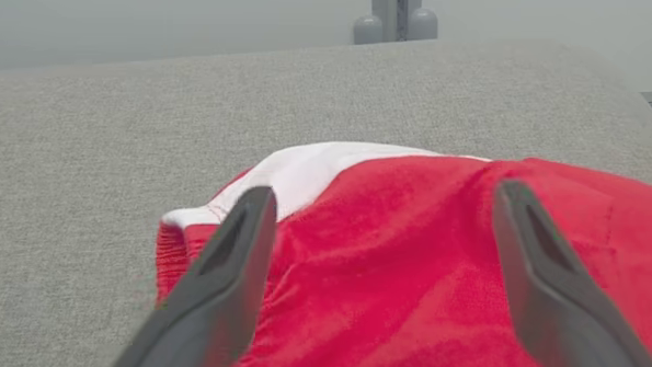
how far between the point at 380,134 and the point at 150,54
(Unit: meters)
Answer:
Approximately 0.446 m.
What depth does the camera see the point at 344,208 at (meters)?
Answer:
Approximately 0.202 m.
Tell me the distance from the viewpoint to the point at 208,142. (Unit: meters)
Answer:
Approximately 0.328 m.
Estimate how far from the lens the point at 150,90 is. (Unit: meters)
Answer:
Approximately 0.376 m.
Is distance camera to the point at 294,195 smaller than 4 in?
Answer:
No.
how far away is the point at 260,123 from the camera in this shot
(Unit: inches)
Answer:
Approximately 13.4 in.
